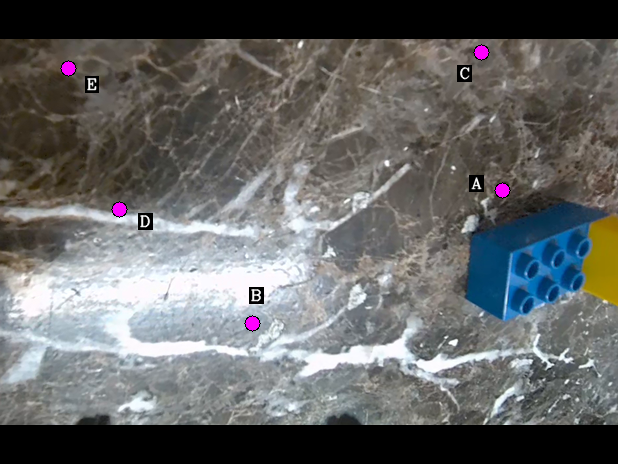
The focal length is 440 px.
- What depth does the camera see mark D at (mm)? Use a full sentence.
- Mark D sits 124 mm from the camera.
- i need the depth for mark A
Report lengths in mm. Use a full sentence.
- Measured from the camera, mark A is 219 mm away.
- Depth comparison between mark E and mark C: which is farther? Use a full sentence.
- Of the two, mark E and mark C, the farther is mark C.
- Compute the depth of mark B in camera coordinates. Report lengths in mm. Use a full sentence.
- The camera depth at mark B is 167 mm.
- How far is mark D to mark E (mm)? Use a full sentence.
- In the real scene, mark D and mark E are separated by 41 mm, point to point.
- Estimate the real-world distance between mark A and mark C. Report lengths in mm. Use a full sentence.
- The real-world distance between mark A and mark C is approximately 62 mm.
